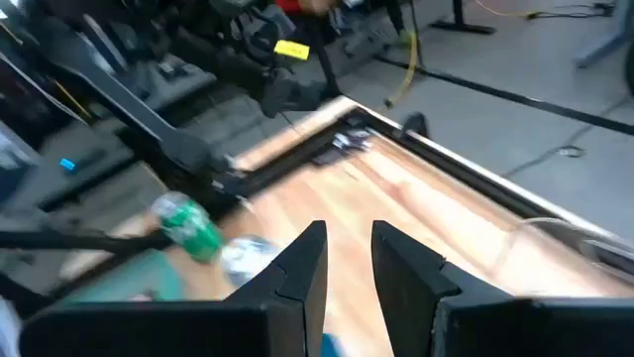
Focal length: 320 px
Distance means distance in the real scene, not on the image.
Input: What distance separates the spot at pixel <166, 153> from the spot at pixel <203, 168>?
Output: The estimated distance from the spot at pixel <203, 168> to the spot at pixel <166, 153> is 7.0 cm.
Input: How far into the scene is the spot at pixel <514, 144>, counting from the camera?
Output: Relative to the camera, the spot at pixel <514, 144> sits at a depth of 171.0 cm.
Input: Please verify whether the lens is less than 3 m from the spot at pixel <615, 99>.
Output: Yes.
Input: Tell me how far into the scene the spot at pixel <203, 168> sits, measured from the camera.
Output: Seen from the camera, the spot at pixel <203, 168> lies at a depth of 59.4 cm.
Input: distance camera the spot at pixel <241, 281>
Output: The spot at pixel <241, 281> sits 35.7 cm from the camera.
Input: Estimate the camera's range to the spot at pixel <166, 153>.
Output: In this image, the depth of the spot at pixel <166, 153> is roughly 54.8 cm.
